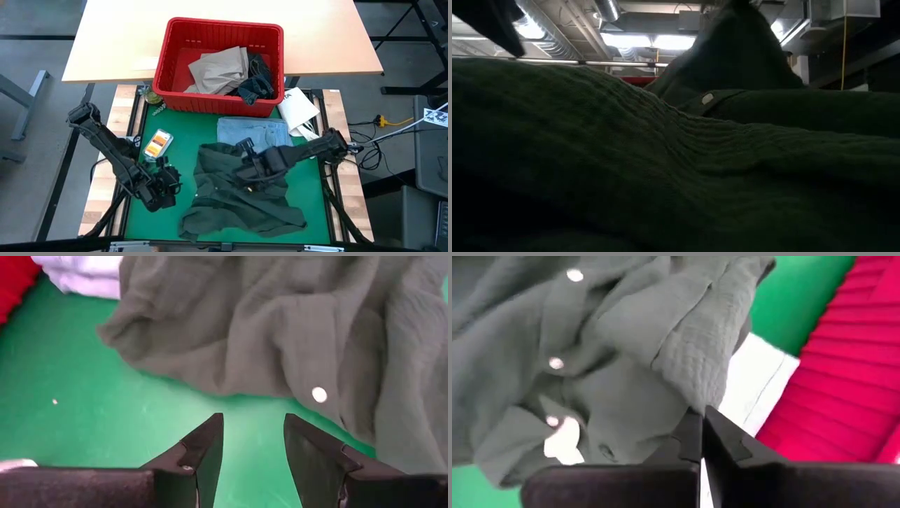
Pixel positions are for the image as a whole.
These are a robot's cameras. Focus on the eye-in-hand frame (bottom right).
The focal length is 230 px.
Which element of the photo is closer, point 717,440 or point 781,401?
point 717,440

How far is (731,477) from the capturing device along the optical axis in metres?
0.06

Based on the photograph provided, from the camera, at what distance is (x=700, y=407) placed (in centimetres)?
10.1

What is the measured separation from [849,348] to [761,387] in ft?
0.49

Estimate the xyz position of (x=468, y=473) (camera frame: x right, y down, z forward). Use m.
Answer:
(-0.246, 0.108, 0.269)

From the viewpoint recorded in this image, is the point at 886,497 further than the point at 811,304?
No

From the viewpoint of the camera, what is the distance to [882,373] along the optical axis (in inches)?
11.76

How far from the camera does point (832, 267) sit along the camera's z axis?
420 mm

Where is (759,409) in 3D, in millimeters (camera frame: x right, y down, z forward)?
(136, 43, 366)

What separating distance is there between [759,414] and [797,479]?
356 millimetres

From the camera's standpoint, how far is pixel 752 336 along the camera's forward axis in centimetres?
33.4

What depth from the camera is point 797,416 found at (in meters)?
0.37

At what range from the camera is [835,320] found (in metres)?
0.39

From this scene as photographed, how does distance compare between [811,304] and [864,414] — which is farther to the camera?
[811,304]

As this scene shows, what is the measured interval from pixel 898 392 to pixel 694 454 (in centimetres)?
34.1

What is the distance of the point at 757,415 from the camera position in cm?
36.8

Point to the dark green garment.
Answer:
(693,392)

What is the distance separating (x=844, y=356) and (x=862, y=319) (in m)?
0.07
